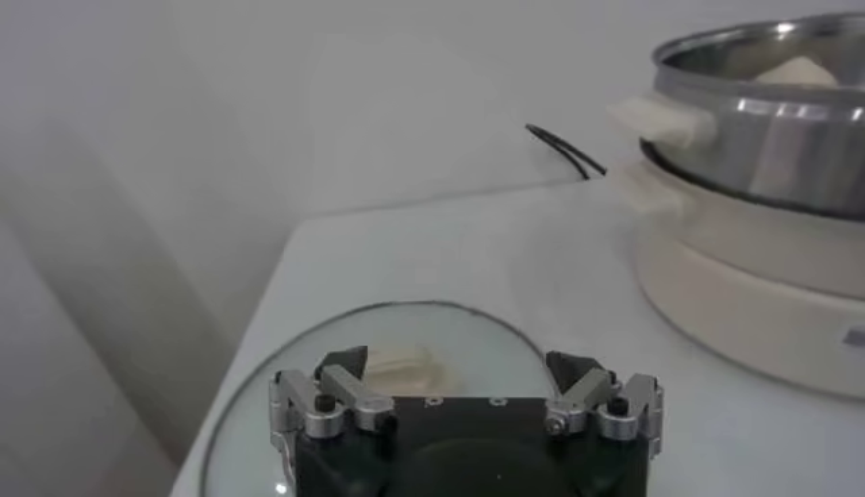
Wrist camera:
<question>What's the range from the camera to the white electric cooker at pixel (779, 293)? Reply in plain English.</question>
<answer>The depth is 308 mm.</answer>
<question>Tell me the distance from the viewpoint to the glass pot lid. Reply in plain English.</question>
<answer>Looks like 409 mm.</answer>
